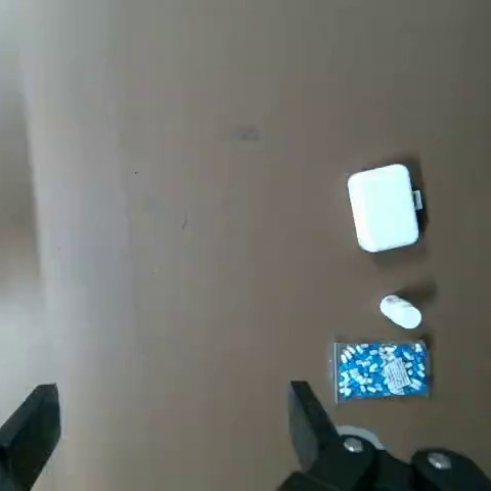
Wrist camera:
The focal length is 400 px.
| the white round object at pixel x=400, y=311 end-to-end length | 6 cm. |
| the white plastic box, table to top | 3 cm. |
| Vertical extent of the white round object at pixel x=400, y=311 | 6 cm. |
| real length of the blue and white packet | 13 cm. |
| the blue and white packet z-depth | 57 cm. |
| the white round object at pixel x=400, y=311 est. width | 3 cm. |
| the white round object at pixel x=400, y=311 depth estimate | 52 cm. |
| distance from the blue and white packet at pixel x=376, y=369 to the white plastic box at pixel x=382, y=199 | 24 cm. |
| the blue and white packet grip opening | 8 cm. |
